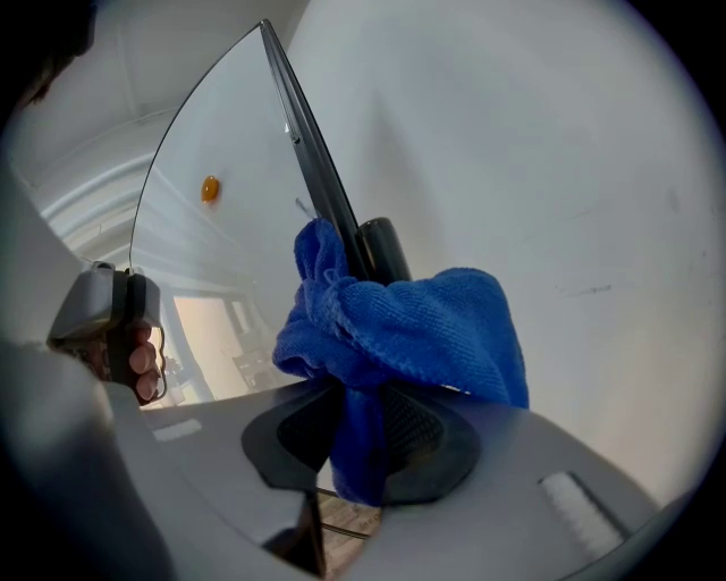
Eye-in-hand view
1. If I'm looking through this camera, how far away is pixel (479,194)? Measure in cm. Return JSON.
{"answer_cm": 21.6}
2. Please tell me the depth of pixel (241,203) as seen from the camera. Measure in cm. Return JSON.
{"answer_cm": 13.1}
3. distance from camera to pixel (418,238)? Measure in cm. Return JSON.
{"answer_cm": 30.5}
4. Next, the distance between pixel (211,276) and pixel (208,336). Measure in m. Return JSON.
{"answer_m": 0.082}
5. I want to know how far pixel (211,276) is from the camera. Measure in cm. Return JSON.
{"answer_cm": 15.6}
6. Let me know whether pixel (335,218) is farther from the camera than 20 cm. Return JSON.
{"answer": false}
